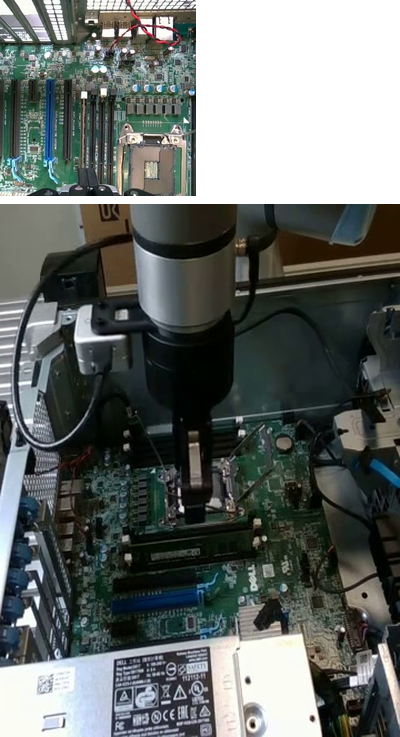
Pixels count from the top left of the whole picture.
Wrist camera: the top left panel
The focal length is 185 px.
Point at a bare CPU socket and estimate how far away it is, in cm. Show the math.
Position in the image: (152, 163)
Opposite edges: (130, 170), (173, 171)
Size in pixels = √((173 − 130)² + (171 − 170)²) = 43 px
Actual size ≈ 4.8 cm
Distance = focal length × actual size / size in pixels = 185 × 4.8 / 43 = 20.7 cm
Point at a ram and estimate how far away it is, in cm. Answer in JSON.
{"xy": [83, 130], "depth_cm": 20.9}
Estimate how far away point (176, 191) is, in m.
0.206
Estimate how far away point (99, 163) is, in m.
0.209
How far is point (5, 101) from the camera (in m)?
0.219
